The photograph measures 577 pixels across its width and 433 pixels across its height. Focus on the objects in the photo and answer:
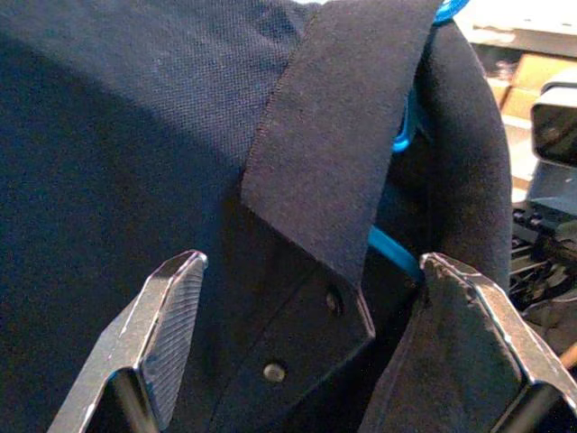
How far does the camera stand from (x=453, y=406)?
9.5 centimetres

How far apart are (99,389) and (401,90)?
0.322ft

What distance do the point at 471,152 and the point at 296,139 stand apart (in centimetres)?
6.1

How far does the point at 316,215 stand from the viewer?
3.71 inches

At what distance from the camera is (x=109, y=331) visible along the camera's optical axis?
72 mm

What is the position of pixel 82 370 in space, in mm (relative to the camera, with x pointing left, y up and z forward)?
(37, -28, 66)

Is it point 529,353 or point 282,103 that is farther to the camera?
point 282,103

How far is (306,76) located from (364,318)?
7.2cm

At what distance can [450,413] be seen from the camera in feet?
0.317

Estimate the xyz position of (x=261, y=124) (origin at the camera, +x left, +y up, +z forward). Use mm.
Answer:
(9, 28, 113)

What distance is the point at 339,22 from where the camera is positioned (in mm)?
116

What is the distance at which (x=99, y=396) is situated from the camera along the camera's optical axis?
0.199 ft

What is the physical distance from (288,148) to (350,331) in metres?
0.058

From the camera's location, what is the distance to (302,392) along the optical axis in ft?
0.376

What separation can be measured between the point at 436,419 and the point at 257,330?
2.25 inches

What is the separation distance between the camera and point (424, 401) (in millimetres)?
103

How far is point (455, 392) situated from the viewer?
90 millimetres

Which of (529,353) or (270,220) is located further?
(270,220)

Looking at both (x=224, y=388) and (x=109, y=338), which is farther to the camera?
(x=224, y=388)

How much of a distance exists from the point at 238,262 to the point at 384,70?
72 millimetres

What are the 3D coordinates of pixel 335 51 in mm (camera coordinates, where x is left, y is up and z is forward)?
(-13, 49, 111)
